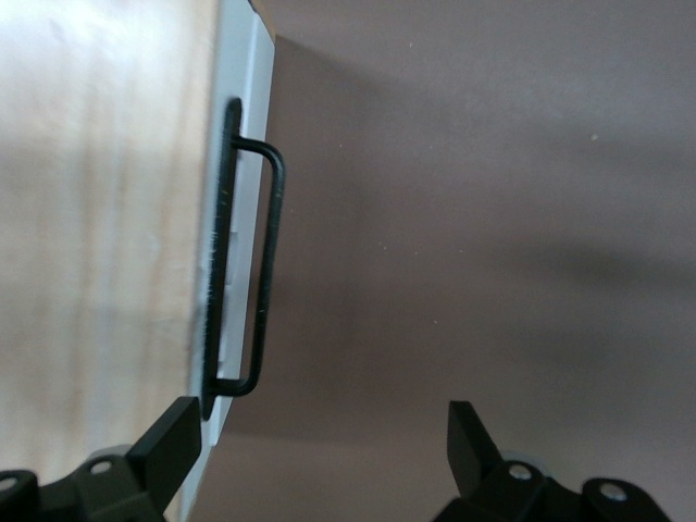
- Report the depth value at the surface at x=60, y=124.
Options: 3.2in | 4.8in | 7.2in | 10.7in
- 7.2in
- How much distance separates the camera from the surface at x=102, y=59?
Options: 6.9in | 14.4in | 1.6in | 3.3in
- 6.9in
- Next: the surface at x=642, y=426 or the surface at x=169, y=347, which is closer to the camera?
Options: the surface at x=642, y=426 | the surface at x=169, y=347
- the surface at x=169, y=347
